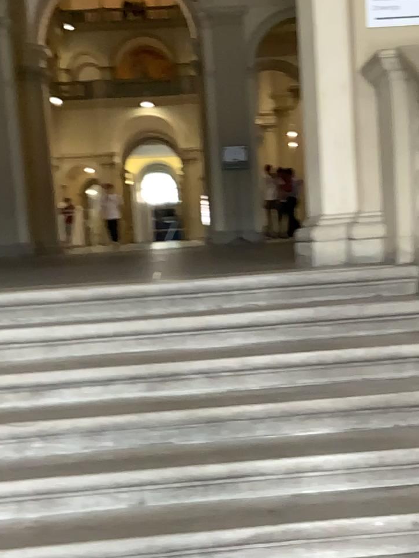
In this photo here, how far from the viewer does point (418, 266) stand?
439cm

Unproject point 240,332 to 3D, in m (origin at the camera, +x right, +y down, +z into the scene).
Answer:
(0.14, 0.24, 4.08)

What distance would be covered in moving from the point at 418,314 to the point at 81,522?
1862mm

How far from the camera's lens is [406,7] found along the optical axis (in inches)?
197

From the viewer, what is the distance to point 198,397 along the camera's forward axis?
3726 millimetres

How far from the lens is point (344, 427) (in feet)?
11.6

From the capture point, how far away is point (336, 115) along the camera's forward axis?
5.01 metres

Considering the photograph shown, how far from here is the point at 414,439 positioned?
3.46 meters

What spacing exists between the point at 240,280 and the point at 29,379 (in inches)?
46.0

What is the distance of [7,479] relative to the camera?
330 centimetres

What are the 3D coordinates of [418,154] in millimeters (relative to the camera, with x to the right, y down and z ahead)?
(1007, -597, 4453)

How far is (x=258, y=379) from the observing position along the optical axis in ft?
12.4

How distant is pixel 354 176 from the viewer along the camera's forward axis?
491 centimetres

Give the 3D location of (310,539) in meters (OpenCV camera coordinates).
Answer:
(0.33, 0.86, 3.00)
